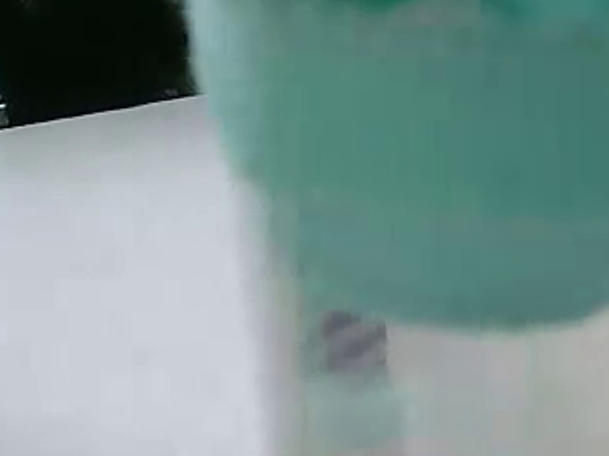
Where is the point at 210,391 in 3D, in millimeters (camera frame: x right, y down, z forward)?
(-35, 61, 327)

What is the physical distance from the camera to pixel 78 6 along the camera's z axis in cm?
61.6

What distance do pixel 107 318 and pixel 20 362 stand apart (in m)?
0.037

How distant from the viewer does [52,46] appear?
0.637 metres

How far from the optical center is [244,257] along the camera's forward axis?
388 mm

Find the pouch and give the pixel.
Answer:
(483, 370)

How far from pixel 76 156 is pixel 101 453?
197mm

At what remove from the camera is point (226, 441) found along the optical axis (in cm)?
30.8

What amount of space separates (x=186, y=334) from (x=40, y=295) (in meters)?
0.071

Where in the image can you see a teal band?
(473, 135)

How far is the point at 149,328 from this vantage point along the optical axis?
358 mm

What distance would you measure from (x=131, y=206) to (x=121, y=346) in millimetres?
94

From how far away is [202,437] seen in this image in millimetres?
310

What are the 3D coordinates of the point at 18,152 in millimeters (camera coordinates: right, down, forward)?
(-145, -37, 471)

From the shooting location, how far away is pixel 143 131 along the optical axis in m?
0.479

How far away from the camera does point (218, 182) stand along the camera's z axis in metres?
0.435
